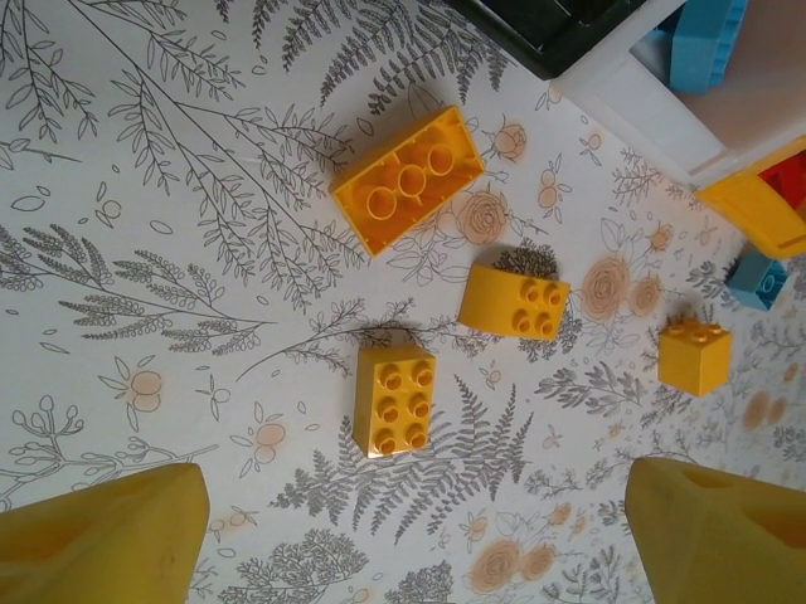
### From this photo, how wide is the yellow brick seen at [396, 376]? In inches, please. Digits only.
1.4

